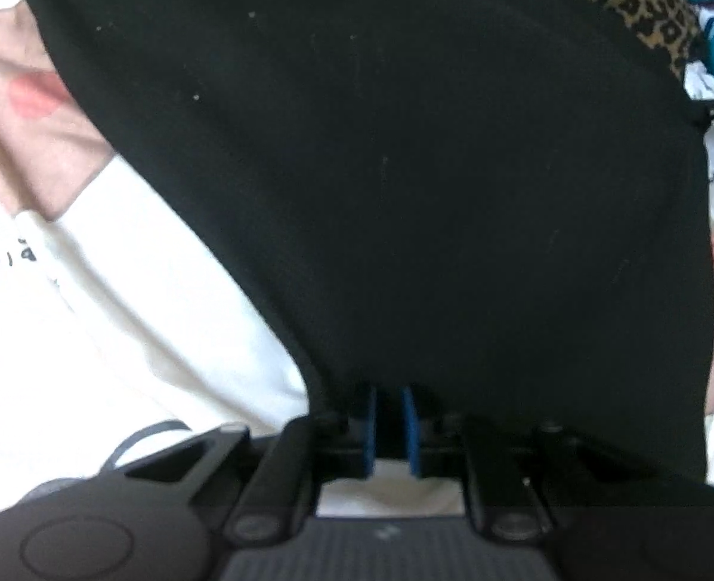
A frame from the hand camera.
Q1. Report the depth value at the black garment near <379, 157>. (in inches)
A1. 8.0 inches

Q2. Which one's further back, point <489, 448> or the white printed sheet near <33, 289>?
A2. the white printed sheet near <33, 289>

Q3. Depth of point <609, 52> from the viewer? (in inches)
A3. 10.6 inches

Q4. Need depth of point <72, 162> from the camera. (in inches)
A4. 7.0 inches

